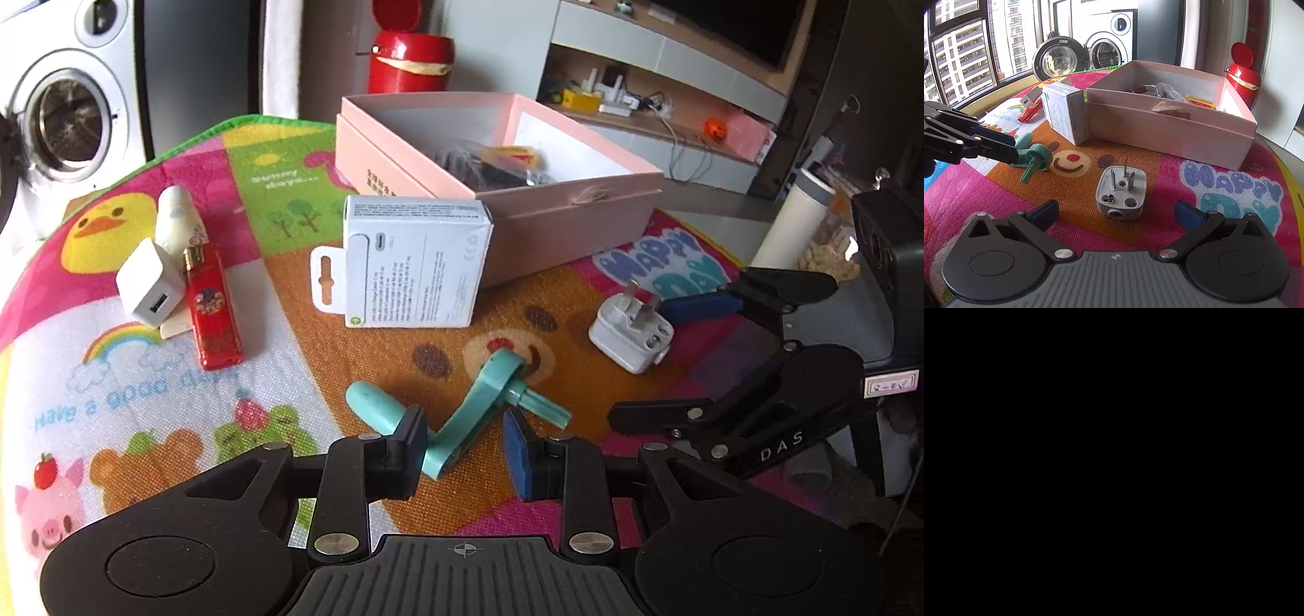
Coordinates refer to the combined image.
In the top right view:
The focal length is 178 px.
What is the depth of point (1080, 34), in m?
1.316
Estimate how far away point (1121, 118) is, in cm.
19.7
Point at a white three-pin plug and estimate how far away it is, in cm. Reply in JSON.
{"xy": [1121, 193], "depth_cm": 14.2}
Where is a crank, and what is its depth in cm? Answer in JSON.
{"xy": [1035, 159], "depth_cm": 16.6}
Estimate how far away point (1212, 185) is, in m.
0.172
